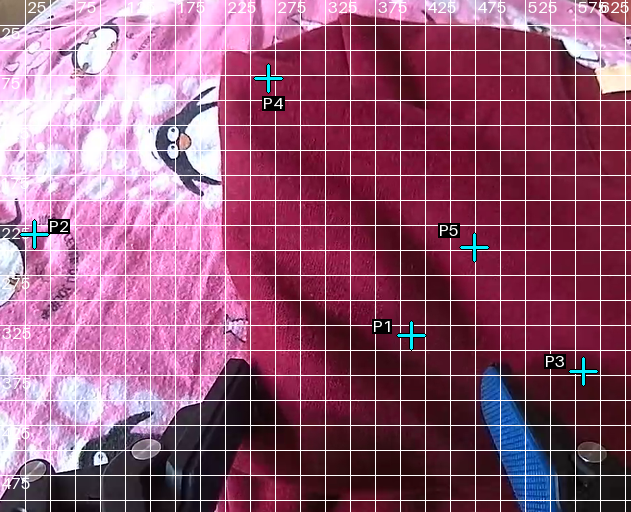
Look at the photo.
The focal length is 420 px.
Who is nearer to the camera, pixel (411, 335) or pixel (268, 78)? pixel (411, 335)
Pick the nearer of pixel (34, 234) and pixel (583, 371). pixel (583, 371)
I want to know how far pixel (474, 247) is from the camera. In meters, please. 0.126 m
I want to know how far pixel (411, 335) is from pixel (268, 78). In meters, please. 0.103 m
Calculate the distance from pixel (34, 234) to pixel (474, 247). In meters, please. 0.180 m
